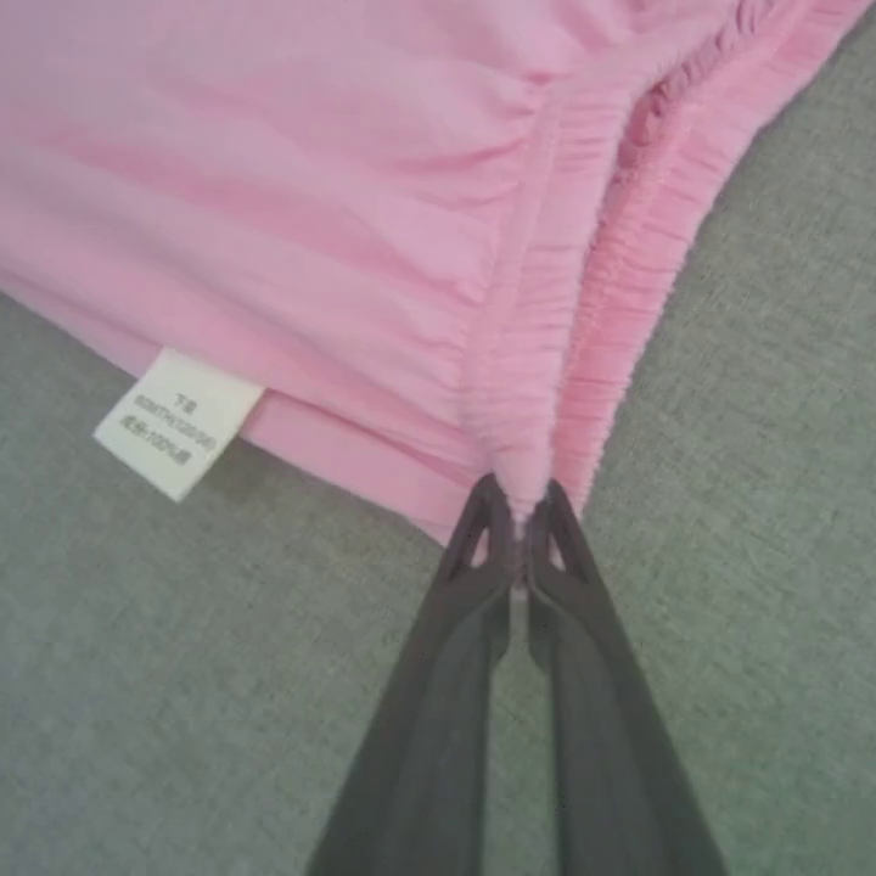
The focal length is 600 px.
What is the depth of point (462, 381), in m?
0.110
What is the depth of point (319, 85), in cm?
13.8
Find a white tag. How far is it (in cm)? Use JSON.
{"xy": [174, 421], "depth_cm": 12.0}
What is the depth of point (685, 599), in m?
0.110
